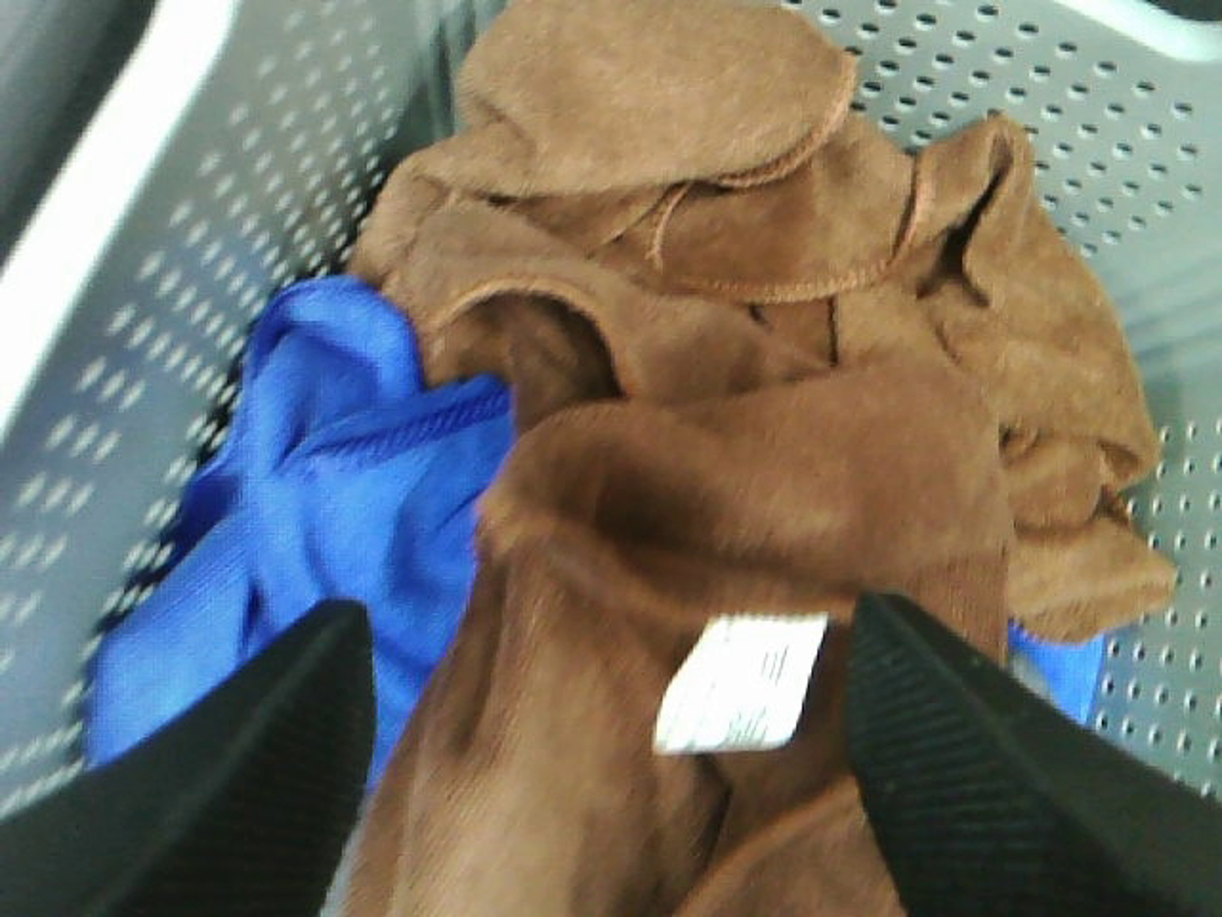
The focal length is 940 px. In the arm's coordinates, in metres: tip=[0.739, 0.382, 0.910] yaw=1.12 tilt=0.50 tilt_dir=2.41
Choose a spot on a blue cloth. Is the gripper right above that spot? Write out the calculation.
Blue cloth: at (346, 478)
Where the gripper would land: (545, 614)
Offset right in the picture ≈ -0.042 m
Offset up in the picture ≈ 0.027 m
Picture right, in the arm's axes = (cos(yaw), sin(yaw)) = (cos(1.12), sin(1.12)) = (0.436, 0.900)
Picture up, in the arm's axes = (-sin(yaw), cos(yaw)) = (-0.900, 0.436)
Move = offset right × picture right + offset up × picture up = -0.042 × (0.436, 0.900) + 0.027 × (-0.900, 0.436) = (-0.043, -0.026) m
Target = tip + move = (0.739, 0.382) + (-0.043, -0.026) = (0.696, 0.356) m
Length of the move = √((-0.043)² + (-0.026)²) = 0.050 m
Lined up (within 0.02 m)? 0.050 ≥ 0.02, so no
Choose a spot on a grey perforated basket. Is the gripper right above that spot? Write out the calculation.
Grey perforated basket: at (226, 170)
Where the gripper would land: (545, 614)
Offset right in the picture ≈ -0.062 m
Offset up in the picture ≈ 0.081 m
Picture right, in the arm's axes = (cos(yaw), sin(yaw)) = (cos(1.12), sin(1.12)) = (0.436, 0.900)
Picture up, in the arm's axes = (-sin(yaw), cos(yaw)) = (-0.900, 0.436)
Move = offset right × picture right + offset up × picture up = -0.062 × (0.436, 0.900) + 0.081 × (-0.900, 0.436) = (-0.100, -0.020) m
Target = tip + move = (0.739, 0.382) + (-0.100, -0.020) = (0.639, 0.362) m
Length of the move = √((-0.100)² + (-0.020)²) = 0.102 m
Lined up (within 0.02 m)? 0.102 ≥ 0.02, so no
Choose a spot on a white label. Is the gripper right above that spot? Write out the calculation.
White label: at (736, 696)
Where the gripper would land: (545, 614)
Offset right in the picture ≈ 0.036 m
Offset up in the picture ≈ -0.014 m
Picture right, in the arm's axes = (cos(yaw), sin(yaw)) = (cos(1.12), sin(1.12)) = (0.436, 0.900)
Picture up, in the arm's axes = (-sin(yaw), cos(yaw)) = (-0.900, 0.436)
Move = offset right × picture right + offset up × picture up = 0.036 × (0.436, 0.900) + (-0.014) × (-0.900, 0.436) = (0.028, 0.026) m
Target = tip + move = (0.739, 0.382) + (0.028, 0.026) = (0.767, 0.408) m
Length of the move = √(0.028² + 0.026²) = 0.038 m
Lined up (within 0.02 m)? 0.038 ≥ 0.02, so no
